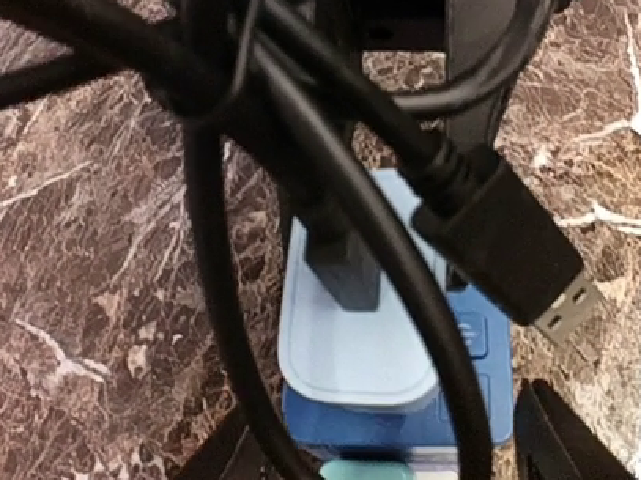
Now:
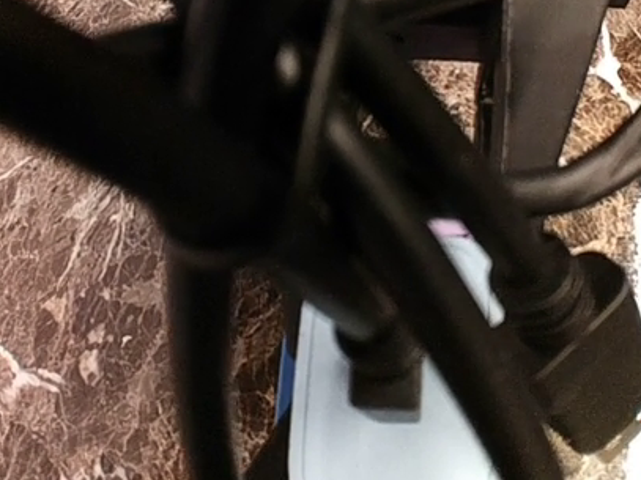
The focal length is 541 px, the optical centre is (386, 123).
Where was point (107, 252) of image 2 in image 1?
[164, 256]
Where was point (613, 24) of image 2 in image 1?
out of view
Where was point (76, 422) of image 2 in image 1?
[118, 412]
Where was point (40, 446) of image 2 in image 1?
[78, 431]
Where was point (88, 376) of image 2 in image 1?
[135, 370]
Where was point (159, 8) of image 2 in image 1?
hidden
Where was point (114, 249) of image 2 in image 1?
[170, 253]
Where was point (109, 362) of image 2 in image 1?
[158, 358]
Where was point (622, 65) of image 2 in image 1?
out of view
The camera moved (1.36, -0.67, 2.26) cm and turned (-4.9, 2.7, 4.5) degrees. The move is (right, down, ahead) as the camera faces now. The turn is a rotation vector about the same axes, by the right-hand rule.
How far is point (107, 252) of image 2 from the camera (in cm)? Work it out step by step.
Same point in image 1: (164, 256)
Lens distortion: too large to triangulate
Depth by eye ≈ 23.1 cm
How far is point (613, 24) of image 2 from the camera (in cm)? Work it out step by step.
Same point in image 1: out of view, so can't triangulate
Depth by eye ≈ 28.6 cm
